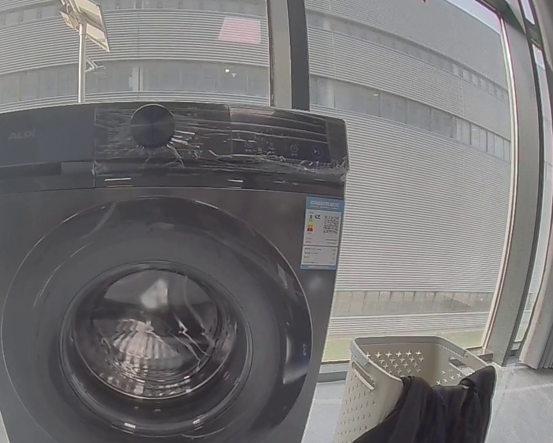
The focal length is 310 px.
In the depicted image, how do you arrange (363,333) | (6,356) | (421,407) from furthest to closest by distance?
(363,333)
(421,407)
(6,356)

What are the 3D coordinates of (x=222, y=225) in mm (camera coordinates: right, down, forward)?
(-67, 4, 395)

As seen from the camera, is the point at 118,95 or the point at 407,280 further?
the point at 407,280

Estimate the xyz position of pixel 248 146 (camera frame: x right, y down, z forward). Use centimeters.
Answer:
(-3.6, -10.3, 43.4)

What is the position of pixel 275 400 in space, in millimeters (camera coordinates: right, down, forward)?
(14, 303, 486)

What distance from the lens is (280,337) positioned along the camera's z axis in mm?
474

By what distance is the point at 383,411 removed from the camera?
0.654 metres

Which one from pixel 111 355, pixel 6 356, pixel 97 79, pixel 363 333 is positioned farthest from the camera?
pixel 363 333

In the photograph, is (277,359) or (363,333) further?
(363,333)

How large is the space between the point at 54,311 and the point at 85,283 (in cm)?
6.3

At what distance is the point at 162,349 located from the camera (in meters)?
0.433

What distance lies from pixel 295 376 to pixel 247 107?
16.99 inches

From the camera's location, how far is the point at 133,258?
0.371 metres

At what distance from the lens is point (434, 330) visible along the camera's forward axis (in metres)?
1.542

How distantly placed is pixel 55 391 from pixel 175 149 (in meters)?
0.404

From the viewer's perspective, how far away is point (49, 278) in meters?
0.321

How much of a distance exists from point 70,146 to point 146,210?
13.9 centimetres

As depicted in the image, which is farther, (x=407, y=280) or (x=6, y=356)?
(x=407, y=280)

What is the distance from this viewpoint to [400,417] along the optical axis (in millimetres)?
603

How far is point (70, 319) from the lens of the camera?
1.165 ft

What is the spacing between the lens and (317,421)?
0.943 meters

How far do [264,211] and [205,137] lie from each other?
0.129 meters

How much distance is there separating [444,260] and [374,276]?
0.431 metres
